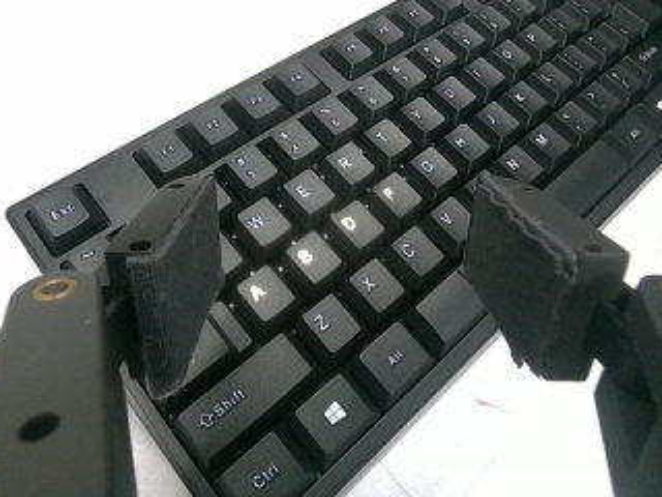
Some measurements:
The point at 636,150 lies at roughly 18.2 cm from the camera.
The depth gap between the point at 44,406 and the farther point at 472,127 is 12.6 cm.
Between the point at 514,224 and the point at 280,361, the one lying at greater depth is the point at 280,361.
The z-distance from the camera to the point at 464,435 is 14.2 cm.
